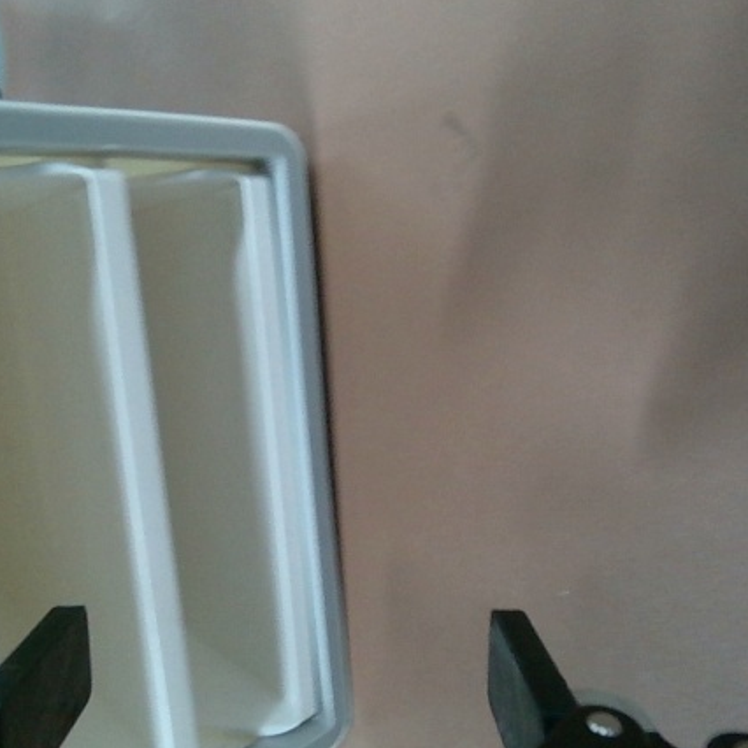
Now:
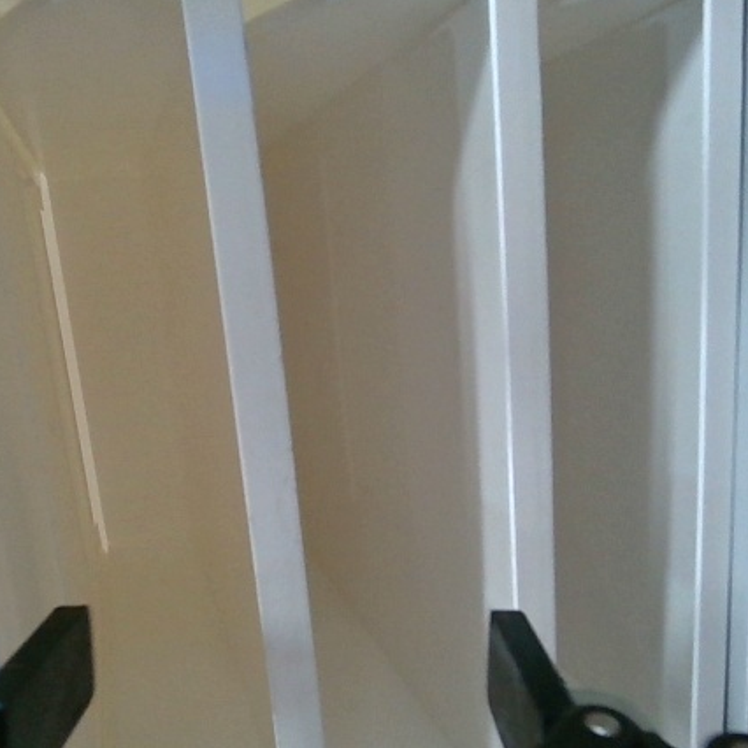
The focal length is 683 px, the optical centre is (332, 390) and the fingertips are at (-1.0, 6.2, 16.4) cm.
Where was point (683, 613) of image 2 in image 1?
[280, 587]
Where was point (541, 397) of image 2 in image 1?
[150, 455]
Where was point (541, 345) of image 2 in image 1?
[148, 421]
